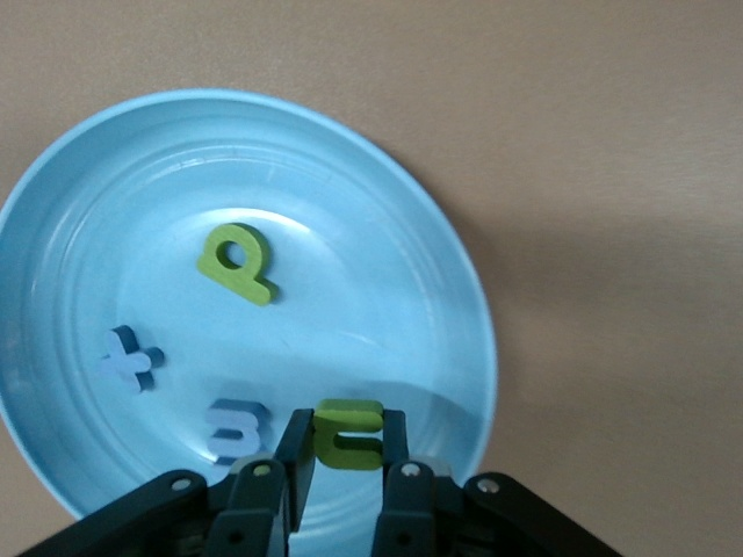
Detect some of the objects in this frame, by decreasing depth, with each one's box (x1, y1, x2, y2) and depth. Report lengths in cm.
blue plus sign: [100, 326, 164, 393]; 18.8 cm
blue plate: [0, 89, 496, 556]; 18.8 cm

